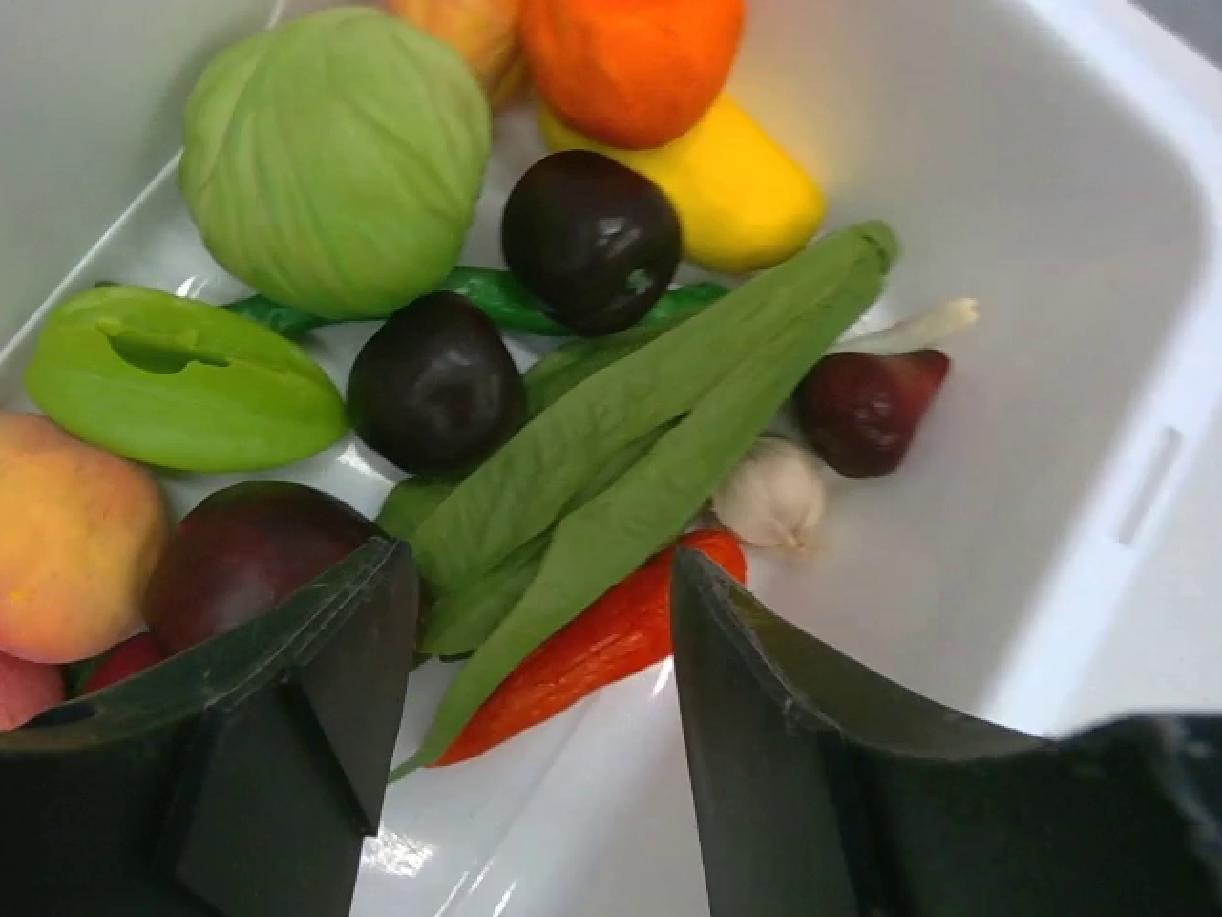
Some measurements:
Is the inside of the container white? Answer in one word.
Yes
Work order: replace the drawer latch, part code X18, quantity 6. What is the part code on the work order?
X18
width of the object located at (184, 379)?
5.6 cm
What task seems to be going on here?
picking produce items from a bin
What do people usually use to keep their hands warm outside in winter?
gloves or mittens
what depth is the object located at (184, 379) at
26.2 cm
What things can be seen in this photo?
toy fruits and vegetables, a white bin, gripper fingers
Which has the larger distance to the camera, the red pepper located at (594, 648) or the dark plum located at (245, 558)?
the red pepper
